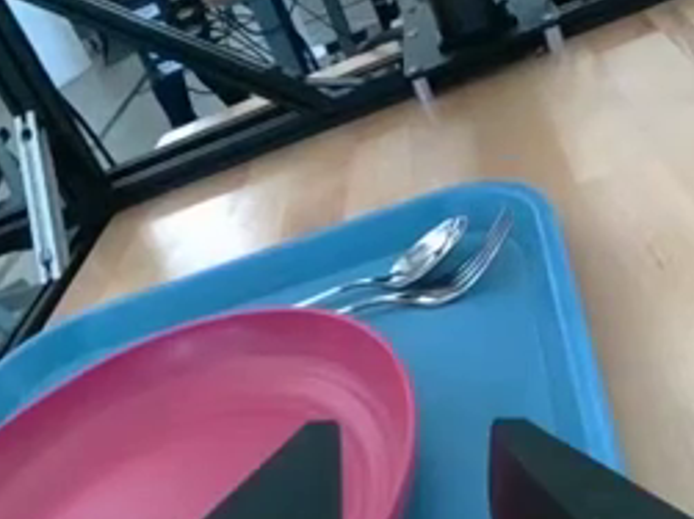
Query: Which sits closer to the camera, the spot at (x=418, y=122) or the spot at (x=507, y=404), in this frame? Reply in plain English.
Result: The spot at (x=507, y=404), it seems.
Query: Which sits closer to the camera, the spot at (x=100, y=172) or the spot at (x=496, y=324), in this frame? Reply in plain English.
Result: The spot at (x=496, y=324), it seems.
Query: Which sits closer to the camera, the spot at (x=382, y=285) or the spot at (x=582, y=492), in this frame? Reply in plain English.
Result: The spot at (x=582, y=492), it seems.
